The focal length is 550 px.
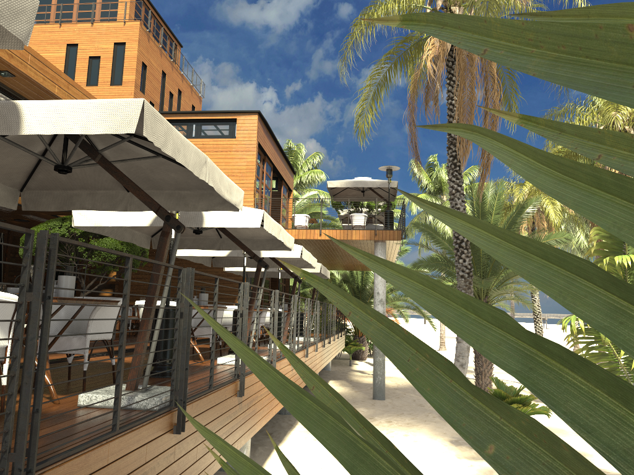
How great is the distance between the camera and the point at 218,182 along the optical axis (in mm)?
4592

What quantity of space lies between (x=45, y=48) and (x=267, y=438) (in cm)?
2531

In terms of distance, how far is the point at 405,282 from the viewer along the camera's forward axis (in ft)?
0.72

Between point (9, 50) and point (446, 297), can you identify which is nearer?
point (446, 297)

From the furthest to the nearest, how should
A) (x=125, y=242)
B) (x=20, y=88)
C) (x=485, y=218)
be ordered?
1. (x=485, y=218)
2. (x=125, y=242)
3. (x=20, y=88)

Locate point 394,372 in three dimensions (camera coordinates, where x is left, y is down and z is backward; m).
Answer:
(-3.39, 6.38, -24.13)

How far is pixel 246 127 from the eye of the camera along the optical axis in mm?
17689

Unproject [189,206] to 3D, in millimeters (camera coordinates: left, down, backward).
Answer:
(1284, -202, -5513)

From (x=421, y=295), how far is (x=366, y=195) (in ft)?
67.8

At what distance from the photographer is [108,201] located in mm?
5613

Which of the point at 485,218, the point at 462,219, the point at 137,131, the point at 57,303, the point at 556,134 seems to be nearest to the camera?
the point at 556,134

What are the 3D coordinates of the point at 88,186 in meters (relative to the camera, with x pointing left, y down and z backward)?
(2.31, -0.41, -5.56)

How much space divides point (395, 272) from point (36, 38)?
33.0 meters

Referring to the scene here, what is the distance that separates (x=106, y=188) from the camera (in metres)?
5.59

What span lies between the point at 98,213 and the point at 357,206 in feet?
56.4

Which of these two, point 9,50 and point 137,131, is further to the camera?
point 9,50

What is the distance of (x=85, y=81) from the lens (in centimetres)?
2758

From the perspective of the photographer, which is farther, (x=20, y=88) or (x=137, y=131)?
(x=20, y=88)

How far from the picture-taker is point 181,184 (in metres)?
5.40

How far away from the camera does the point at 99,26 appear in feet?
91.8

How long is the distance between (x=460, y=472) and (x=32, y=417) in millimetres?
8082

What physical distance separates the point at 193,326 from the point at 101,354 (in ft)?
4.45

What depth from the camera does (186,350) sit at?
3.94 meters
